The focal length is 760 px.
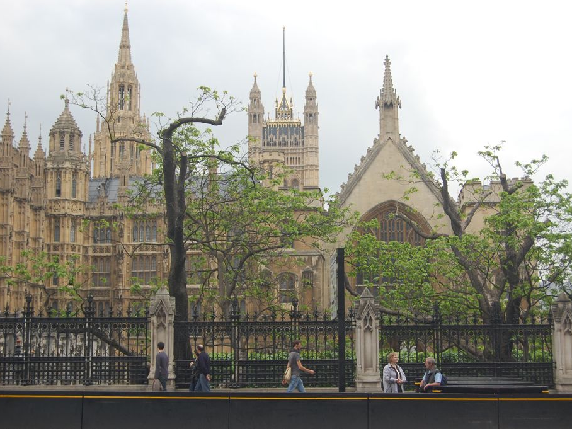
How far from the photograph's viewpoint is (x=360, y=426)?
11.8 m

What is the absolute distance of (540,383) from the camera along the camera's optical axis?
59.3ft

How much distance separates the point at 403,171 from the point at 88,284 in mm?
26737

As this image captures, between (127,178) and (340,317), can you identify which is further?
(127,178)

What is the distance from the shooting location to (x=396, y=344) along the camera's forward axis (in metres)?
31.2

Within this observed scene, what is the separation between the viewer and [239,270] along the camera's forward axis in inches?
919

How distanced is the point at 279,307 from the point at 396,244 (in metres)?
4.92

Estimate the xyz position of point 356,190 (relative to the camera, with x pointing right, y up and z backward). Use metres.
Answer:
(4.23, 1.43, -45.38)

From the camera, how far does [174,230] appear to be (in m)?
19.3

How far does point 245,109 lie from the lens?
24130 mm

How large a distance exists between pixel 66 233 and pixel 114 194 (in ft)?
25.7

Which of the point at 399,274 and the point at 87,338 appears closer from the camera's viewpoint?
the point at 87,338

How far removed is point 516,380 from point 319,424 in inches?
194

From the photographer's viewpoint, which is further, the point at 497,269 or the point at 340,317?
the point at 497,269

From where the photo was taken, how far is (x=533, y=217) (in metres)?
24.3

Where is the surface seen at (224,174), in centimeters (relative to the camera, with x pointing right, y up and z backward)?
(-211, 139, -2625)

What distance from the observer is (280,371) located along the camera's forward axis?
1828 cm

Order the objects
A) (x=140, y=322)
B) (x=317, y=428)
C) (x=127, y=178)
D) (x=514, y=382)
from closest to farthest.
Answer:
1. (x=317, y=428)
2. (x=514, y=382)
3. (x=140, y=322)
4. (x=127, y=178)

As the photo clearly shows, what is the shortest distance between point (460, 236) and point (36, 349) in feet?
43.3

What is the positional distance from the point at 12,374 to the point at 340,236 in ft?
95.2

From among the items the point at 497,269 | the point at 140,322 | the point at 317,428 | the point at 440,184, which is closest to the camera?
the point at 317,428

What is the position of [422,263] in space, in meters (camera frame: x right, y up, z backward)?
(4.45, -1.60, -24.77)

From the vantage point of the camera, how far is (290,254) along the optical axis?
31719mm
